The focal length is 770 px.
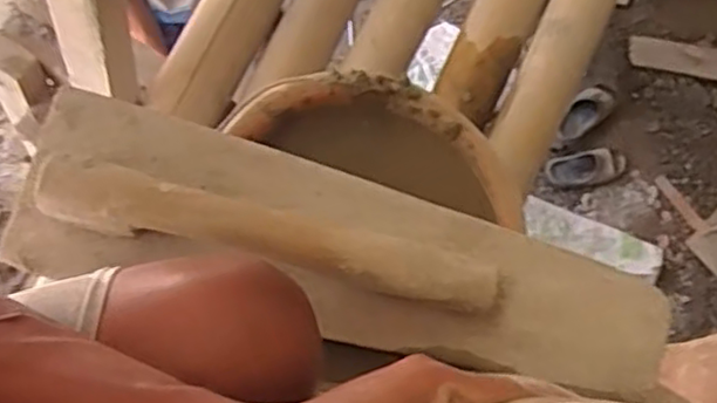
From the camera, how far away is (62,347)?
1.090ft

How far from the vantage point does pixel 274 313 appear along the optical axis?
0.385m

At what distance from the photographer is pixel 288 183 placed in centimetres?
57.0

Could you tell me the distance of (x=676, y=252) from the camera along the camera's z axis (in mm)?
2764

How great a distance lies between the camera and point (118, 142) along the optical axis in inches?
22.14

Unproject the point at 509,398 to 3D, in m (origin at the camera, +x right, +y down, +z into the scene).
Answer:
(0.066, 0.086, 0.336)

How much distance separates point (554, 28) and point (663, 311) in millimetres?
335

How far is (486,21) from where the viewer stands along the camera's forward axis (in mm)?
792

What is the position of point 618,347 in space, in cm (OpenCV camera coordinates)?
(18.3, 10.3, 54.1)

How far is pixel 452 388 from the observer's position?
1.075 ft

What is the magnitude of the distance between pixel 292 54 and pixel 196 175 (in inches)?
11.41

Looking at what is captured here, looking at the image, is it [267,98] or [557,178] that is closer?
[267,98]

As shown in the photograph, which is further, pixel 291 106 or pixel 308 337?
pixel 291 106

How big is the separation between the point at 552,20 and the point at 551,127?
4.51 inches

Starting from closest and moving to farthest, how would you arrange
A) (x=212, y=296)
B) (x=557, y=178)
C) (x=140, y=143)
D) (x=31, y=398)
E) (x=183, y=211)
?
(x=31, y=398)
(x=212, y=296)
(x=183, y=211)
(x=140, y=143)
(x=557, y=178)

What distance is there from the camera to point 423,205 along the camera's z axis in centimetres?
57.7

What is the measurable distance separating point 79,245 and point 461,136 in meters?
0.294

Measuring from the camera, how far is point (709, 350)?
0.908m

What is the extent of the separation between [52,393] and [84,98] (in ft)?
1.018

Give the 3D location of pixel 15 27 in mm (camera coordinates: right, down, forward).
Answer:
(-371, -188, 842)

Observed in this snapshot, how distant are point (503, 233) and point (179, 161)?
244 mm

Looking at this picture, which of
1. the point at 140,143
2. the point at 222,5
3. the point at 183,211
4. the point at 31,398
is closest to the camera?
the point at 31,398

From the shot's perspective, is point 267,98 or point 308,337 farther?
point 267,98
